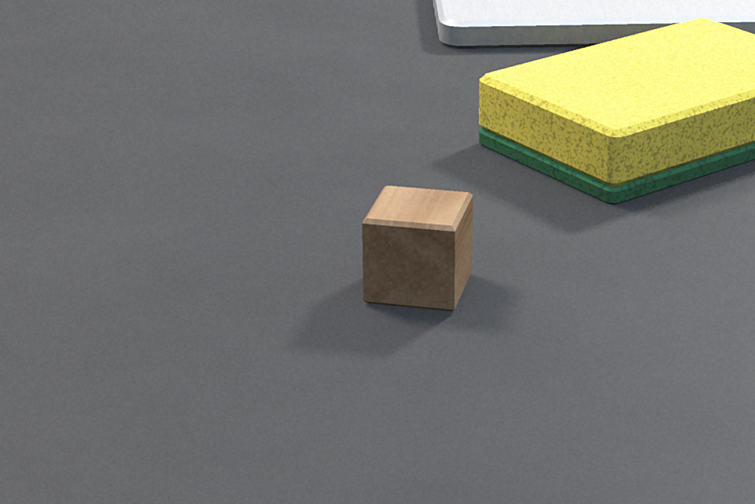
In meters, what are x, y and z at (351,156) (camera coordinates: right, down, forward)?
(-0.009, -0.033, 0.658)

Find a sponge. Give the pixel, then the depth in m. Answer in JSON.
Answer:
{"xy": [628, 110], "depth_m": 0.622}

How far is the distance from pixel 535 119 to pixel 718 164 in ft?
0.21

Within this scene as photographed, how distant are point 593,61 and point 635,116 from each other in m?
0.06

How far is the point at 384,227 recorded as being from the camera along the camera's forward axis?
540 millimetres

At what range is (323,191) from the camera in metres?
0.63

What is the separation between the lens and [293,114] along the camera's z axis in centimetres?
69.6

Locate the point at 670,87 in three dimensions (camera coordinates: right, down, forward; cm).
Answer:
(10.0, -5.6, 64.2)

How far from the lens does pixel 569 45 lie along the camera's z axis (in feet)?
2.50

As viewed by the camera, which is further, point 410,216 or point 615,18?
point 615,18

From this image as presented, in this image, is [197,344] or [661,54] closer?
[197,344]

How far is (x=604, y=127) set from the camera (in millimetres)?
610

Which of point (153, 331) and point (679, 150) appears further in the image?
point (679, 150)

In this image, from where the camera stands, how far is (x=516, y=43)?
760mm

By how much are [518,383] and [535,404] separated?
1.2cm

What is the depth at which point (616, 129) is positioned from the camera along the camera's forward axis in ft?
1.99

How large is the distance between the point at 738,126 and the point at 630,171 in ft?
0.16

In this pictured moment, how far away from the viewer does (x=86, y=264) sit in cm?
57.9
